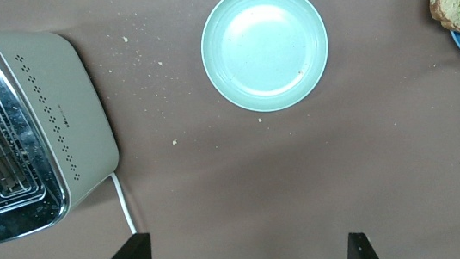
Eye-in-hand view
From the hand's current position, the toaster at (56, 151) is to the left.
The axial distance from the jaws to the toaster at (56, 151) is 23.4 cm.
